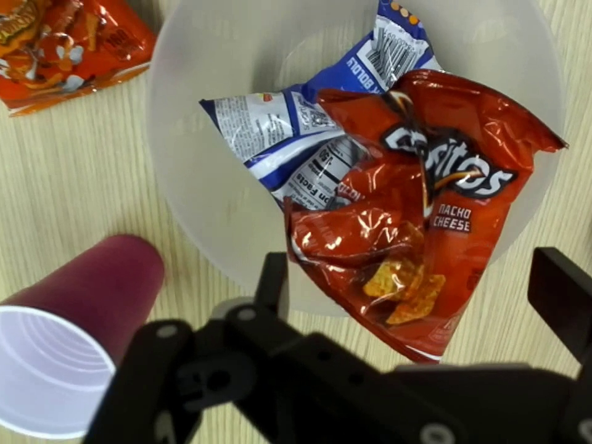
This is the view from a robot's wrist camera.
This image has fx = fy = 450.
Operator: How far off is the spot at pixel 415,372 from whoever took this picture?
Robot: 9.6cm from the camera.
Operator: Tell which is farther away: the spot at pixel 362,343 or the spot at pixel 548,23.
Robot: That would be the spot at pixel 362,343.
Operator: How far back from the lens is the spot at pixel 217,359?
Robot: Maybe 11.5cm.
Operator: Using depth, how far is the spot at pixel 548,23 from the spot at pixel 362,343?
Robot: I'd say 26.4cm.
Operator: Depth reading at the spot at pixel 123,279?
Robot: The spot at pixel 123,279 sits about 30.2cm away.
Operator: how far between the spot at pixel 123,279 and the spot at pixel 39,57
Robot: roughly 13.9cm
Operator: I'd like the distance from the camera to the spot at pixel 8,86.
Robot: Roughly 27.7cm.
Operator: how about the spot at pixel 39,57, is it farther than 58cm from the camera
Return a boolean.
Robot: false
